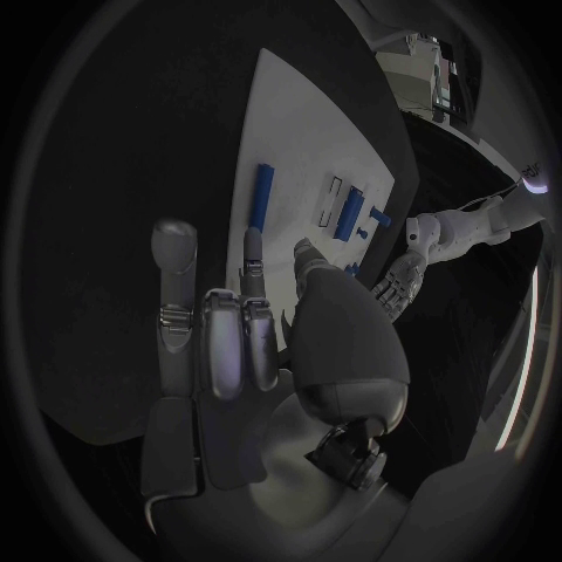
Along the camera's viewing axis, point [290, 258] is 21.4cm out.
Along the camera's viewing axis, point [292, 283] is 24.5cm out.
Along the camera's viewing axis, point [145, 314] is 12.6cm out.
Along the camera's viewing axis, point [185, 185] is 10.0cm out.
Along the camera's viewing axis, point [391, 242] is 54.5cm out.
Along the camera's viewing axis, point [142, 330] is 13.0cm out.
